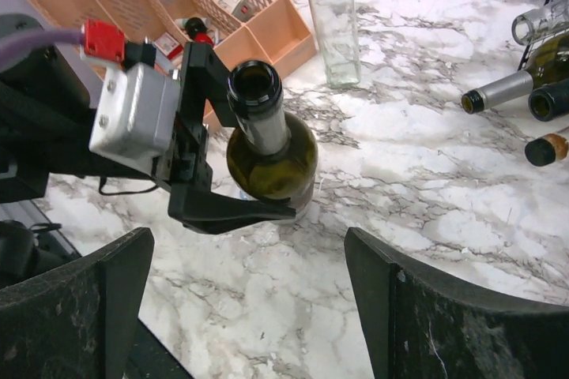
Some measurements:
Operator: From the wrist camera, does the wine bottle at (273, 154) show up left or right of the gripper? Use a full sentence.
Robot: To bring the tool in line with the wine bottle at (273, 154), nudge it right.
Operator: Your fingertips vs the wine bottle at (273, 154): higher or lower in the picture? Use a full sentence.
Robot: In the picture, the fingertips appear lower than the wine bottle at (273, 154).
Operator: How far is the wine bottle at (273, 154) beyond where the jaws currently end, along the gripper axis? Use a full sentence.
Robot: The remaining forward travel before the fingers are even with the wine bottle at (273, 154) is 87 millimeters.
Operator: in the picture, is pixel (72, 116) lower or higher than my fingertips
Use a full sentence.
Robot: In the picture, pixel (72, 116) appears higher than the fingertips.
